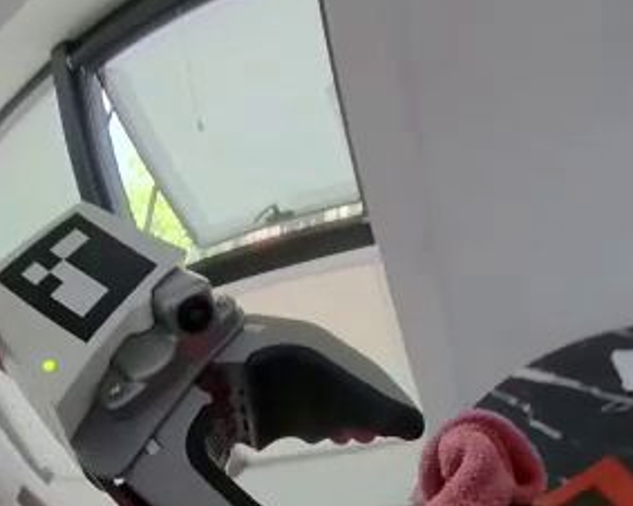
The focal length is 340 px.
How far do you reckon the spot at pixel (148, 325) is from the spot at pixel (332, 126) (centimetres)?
109.1 centimetres.

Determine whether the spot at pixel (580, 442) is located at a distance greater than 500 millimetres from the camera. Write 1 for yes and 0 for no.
0

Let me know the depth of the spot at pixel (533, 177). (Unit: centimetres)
58.5 centimetres.

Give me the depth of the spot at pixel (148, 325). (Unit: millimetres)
163 millimetres.

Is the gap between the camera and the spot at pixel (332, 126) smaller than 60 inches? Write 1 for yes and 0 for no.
1

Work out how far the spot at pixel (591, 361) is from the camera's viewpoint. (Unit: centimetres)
35.3 centimetres.

